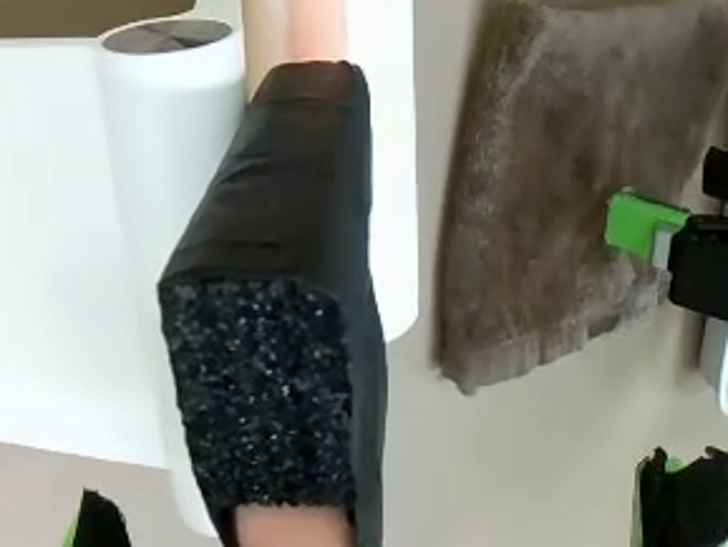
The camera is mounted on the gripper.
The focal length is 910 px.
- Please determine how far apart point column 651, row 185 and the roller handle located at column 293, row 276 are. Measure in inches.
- approx 13.8 inches
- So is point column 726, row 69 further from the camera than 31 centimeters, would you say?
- Yep.
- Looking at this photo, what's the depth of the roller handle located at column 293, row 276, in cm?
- The camera is 9.5 centimeters from the roller handle located at column 293, row 276.
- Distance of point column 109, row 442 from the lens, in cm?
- It's about 20.6 centimeters away.
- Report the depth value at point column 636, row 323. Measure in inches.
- About 18.8 inches.
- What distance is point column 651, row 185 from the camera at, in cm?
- That's 41.1 centimeters.
